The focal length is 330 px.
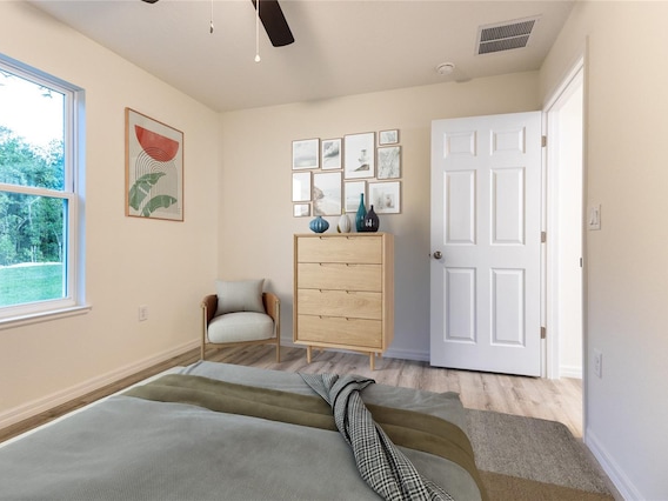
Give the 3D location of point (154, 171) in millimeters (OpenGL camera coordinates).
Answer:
(-1591, 706, -2950)

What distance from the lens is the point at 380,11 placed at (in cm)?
211

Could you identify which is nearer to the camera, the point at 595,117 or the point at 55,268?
the point at 595,117

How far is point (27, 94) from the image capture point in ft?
7.14

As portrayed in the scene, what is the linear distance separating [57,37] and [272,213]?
207cm

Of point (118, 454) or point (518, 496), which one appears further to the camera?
point (518, 496)

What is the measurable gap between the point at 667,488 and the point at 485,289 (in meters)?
1.66

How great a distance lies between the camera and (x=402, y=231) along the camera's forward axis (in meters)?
3.13

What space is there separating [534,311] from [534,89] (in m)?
1.89

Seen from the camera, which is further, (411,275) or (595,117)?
(411,275)

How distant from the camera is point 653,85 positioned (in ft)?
4.03

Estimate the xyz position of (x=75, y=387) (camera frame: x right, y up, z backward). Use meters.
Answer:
(-1.78, -0.95, -2.30)

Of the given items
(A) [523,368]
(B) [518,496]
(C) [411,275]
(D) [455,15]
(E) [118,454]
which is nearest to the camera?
(E) [118,454]

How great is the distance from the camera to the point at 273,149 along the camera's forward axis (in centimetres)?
357

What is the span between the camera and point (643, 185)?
1.29 metres

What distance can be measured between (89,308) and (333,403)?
2.21 m

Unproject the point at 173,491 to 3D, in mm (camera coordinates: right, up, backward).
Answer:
(-328, -492, -679)

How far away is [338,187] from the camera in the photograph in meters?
3.32

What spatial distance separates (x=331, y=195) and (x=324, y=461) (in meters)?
2.76

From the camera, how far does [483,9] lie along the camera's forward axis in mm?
2075

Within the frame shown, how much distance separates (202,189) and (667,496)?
380 centimetres

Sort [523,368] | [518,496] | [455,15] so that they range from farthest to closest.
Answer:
[523,368] → [455,15] → [518,496]

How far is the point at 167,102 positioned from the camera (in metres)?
3.10
